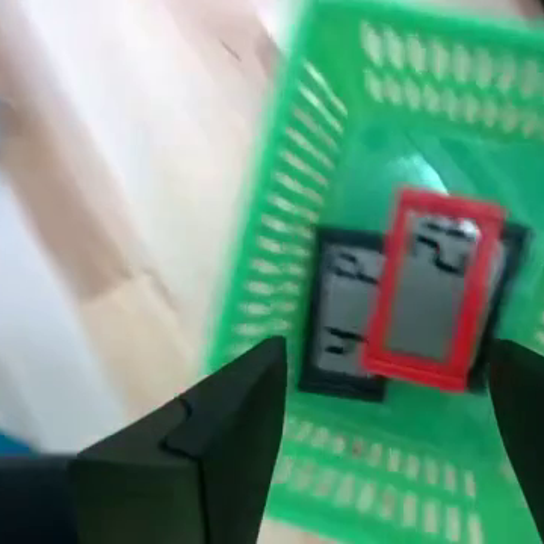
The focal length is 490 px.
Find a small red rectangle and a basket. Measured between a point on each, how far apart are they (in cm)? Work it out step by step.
Small red rectangle: at (442, 375), depth ≈ 16.1 cm
Basket: at (540, 120), depth ≈ 16.7 cm
Gap across the image ≈ 9.3 cm
Depth gap = 16.7 - 16.1 = 0.6 cm
Total distance = √(gap across the image² + depth gap²) = √(9.3² + 0.6²) = 9.3 cm
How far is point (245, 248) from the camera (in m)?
0.144
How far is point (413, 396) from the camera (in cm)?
18.8
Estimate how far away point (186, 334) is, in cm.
20.7
